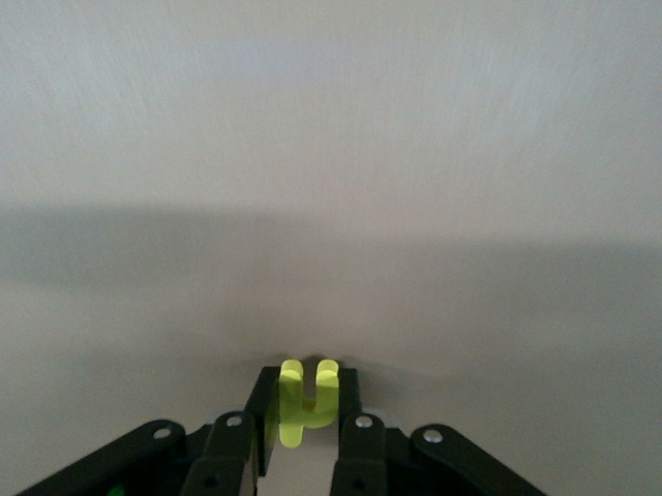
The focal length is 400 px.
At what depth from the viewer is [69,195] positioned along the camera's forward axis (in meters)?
0.151

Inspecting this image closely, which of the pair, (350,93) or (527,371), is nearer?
(350,93)

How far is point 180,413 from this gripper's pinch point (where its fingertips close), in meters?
0.056

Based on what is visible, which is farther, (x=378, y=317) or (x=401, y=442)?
(x=378, y=317)

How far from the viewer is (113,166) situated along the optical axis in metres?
0.149

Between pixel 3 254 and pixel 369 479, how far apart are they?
161 mm

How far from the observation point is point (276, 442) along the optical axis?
171mm

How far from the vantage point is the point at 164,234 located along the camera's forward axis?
0.505ft

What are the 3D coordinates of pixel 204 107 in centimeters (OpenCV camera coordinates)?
(-4.7, -5.2, 14.4)

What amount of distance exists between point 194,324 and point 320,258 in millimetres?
58

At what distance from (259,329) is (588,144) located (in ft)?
0.471

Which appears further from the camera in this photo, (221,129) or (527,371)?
(527,371)

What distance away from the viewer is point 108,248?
155 millimetres

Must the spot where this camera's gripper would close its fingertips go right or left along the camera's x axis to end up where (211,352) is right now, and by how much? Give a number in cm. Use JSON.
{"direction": "left", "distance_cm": 4.0}

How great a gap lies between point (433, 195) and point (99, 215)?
0.127m

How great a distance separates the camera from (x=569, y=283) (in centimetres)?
15.8

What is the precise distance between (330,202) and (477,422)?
0.371 feet

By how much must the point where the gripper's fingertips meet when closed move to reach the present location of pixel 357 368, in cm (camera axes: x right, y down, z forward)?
(2.0, -1.4, 0.1)

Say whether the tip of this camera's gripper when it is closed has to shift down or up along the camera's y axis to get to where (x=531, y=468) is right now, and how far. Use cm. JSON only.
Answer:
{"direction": "down", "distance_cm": 3.4}

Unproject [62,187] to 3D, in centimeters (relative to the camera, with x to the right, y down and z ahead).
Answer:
(-10.3, -2.5, 15.0)

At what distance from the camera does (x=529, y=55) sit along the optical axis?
0.140 metres

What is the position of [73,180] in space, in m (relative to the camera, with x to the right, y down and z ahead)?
(-0.098, -0.027, 0.150)

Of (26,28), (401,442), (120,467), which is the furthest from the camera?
(26,28)

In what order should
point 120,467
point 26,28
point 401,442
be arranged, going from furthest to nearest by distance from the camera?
point 26,28
point 401,442
point 120,467

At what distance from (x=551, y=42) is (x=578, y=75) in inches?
0.60

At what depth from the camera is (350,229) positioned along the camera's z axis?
15.3 cm

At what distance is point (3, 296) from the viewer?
15.9 centimetres
